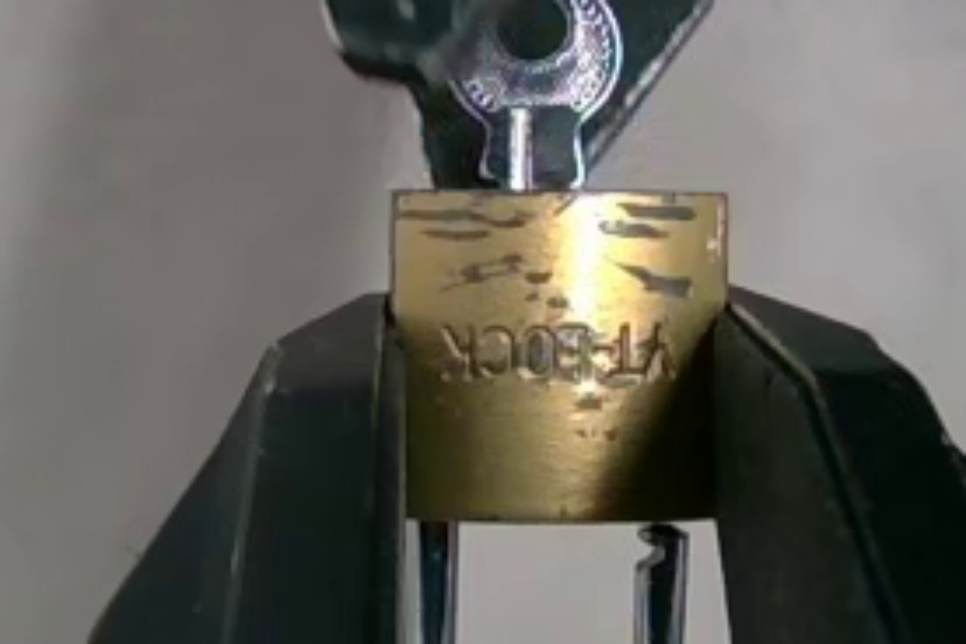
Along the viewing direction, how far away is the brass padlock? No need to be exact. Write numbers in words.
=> nine centimetres
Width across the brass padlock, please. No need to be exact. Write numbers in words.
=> two centimetres
